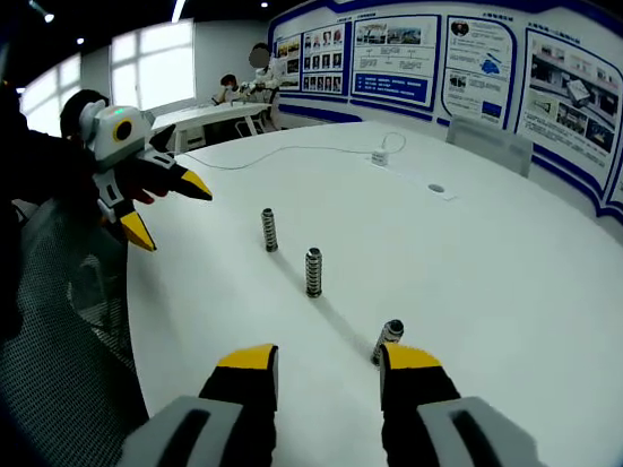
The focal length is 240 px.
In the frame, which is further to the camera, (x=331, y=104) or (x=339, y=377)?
(x=331, y=104)

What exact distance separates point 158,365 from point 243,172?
46.0 centimetres

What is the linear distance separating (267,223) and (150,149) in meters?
0.195

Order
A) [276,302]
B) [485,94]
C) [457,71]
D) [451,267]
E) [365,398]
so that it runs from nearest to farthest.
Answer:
[365,398] → [276,302] → [451,267] → [485,94] → [457,71]

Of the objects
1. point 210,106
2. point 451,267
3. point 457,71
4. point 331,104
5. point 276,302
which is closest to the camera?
point 276,302

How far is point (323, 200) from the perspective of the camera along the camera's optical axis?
42.3cm

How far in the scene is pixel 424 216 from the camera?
1.254ft

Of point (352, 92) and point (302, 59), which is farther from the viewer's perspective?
point (302, 59)

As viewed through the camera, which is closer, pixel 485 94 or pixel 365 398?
pixel 365 398

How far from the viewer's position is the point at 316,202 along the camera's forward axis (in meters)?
0.414

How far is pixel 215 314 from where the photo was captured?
0.745 ft

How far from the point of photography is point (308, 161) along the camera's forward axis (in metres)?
0.596

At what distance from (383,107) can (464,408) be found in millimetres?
2884

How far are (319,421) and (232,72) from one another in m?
5.134

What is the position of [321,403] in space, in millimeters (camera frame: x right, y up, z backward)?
(5, -136, -156)

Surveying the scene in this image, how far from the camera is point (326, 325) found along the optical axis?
220 mm

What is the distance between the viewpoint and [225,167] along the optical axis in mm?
574

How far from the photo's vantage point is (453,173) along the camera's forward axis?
1.881 feet

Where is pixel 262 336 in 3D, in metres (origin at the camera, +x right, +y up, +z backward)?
(-0.048, -0.098, -0.210)

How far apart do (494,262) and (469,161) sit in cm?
61.4

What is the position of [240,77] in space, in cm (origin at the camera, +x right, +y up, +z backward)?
(-148.2, 309.4, -387.0)

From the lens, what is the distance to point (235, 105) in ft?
7.259

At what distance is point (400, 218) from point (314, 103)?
11.830 ft
